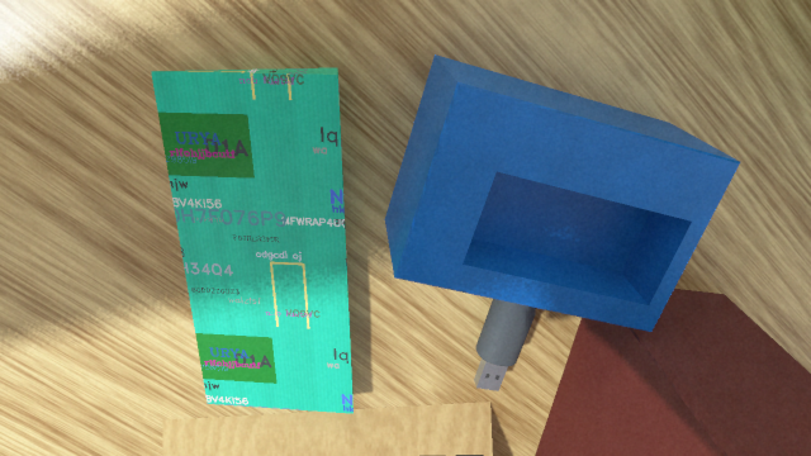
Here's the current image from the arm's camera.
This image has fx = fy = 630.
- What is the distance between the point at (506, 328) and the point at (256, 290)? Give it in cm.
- 8.0 cm
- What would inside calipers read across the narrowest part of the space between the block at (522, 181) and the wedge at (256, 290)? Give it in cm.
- 1.2 cm
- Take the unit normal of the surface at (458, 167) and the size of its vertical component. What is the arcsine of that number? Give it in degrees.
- 90 degrees
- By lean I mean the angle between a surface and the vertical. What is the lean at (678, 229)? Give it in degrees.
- 1 degree
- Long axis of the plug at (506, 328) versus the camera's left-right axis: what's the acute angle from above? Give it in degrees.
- 75 degrees
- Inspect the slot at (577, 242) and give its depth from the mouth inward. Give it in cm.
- 1.9 cm
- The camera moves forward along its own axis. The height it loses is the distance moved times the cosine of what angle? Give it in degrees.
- 25 degrees
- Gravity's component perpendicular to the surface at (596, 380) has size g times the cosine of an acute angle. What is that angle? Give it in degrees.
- 90 degrees
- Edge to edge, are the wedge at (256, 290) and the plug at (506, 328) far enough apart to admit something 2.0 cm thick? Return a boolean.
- true
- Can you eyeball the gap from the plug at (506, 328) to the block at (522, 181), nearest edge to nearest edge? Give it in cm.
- 1.1 cm
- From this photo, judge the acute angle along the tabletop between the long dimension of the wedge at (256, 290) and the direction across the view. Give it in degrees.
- 90 degrees
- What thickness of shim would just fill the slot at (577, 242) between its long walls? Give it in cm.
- 2.6 cm
